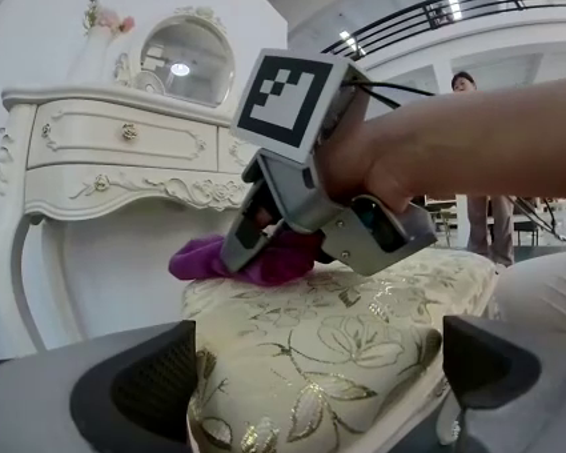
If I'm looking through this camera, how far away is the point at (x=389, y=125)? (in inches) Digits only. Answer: 4.2
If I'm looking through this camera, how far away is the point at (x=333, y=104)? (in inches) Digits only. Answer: 4.4
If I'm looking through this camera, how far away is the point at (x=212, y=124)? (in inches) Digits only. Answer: 18.6
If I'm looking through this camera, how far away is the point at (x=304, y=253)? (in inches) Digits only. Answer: 7.3
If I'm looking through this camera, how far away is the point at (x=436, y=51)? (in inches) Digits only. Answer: 62.8
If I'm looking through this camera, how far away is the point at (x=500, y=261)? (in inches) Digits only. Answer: 32.7
